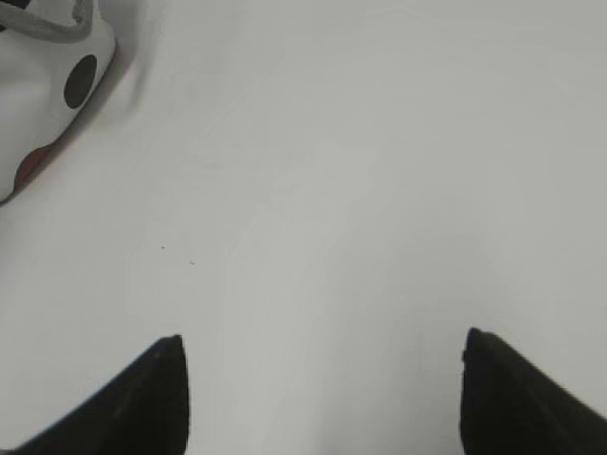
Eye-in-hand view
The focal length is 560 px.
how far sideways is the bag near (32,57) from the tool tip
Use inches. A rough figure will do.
8 inches to the left

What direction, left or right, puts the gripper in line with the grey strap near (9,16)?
left

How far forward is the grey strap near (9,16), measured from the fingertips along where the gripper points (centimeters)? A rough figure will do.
31 centimeters

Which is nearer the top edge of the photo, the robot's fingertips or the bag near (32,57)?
the bag near (32,57)

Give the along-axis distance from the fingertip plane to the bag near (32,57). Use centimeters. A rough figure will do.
35 centimeters

